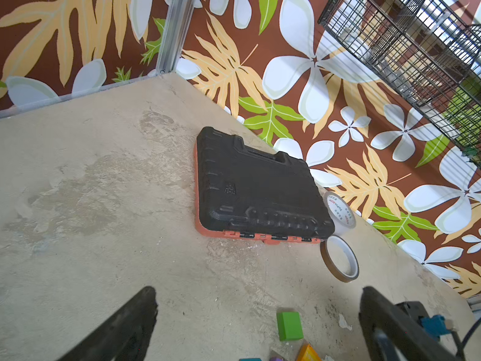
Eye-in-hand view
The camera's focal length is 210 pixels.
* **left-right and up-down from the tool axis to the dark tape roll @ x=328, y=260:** right: 141 millimeters, then down: 226 millimeters
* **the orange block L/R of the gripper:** right
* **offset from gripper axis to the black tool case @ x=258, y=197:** right: 3 millimeters, then down: 85 millimeters
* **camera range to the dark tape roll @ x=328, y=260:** 410 millimeters
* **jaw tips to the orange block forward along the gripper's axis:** 89 millimeters
